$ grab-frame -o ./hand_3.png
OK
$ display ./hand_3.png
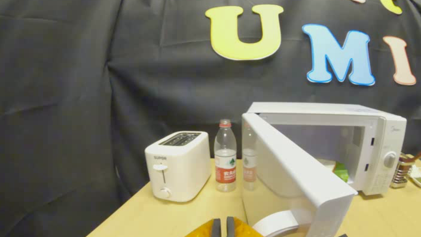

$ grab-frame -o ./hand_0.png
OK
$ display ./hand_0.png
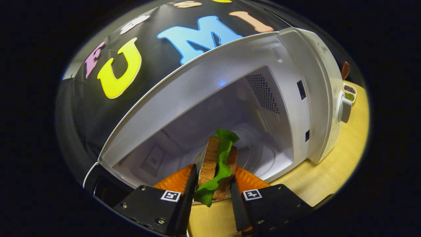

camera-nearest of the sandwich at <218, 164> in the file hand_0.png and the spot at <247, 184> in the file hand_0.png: The spot at <247, 184> in the file hand_0.png.
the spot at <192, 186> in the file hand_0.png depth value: 9 centimeters.
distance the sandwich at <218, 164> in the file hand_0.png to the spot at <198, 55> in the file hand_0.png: 44 centimeters.
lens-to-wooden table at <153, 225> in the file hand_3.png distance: 38 centimeters.
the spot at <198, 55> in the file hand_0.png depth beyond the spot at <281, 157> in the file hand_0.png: 21 centimeters.
